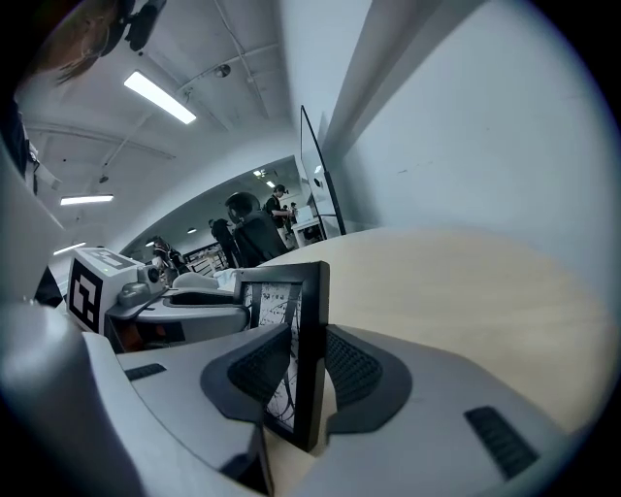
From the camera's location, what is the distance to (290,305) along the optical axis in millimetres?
106

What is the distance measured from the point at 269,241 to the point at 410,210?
811 millimetres

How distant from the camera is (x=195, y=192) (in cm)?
284.6

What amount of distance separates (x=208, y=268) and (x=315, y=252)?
3.585m

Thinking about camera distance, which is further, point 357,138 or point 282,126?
point 282,126

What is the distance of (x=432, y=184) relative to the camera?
0.459 metres

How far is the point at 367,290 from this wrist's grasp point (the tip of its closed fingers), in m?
0.213

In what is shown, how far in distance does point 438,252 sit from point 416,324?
0.234 metres

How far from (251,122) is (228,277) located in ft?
10.726

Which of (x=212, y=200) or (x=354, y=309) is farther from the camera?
(x=212, y=200)

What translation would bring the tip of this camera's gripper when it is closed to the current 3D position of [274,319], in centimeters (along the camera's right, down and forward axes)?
(-2.1, 0.4, 0.6)

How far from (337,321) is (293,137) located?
3.445 m

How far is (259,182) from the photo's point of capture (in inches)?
159.96

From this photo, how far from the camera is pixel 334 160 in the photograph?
158.6 centimetres

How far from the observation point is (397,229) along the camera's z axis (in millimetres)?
583

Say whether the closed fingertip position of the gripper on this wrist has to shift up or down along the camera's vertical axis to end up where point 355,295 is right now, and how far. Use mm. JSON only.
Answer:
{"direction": "down", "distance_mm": 38}

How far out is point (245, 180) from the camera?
397.8 cm

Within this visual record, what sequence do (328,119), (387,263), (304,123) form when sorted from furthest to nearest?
(304,123)
(328,119)
(387,263)

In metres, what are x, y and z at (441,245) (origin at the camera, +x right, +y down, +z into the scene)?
(0.357, -0.014, 0.313)

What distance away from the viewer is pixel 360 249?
0.512 meters

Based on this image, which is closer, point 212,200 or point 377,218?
point 377,218

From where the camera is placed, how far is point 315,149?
97.4 cm

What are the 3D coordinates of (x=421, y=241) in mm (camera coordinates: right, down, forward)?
(348, -28, 382)

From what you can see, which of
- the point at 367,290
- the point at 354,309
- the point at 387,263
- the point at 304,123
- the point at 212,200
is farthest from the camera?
the point at 212,200

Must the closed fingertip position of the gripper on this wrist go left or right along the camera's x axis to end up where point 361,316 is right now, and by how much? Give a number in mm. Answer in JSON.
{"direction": "right", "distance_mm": 93}

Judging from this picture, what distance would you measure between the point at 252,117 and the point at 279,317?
389.0 centimetres

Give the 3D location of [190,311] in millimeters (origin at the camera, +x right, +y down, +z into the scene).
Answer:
(-100, 52, 100)
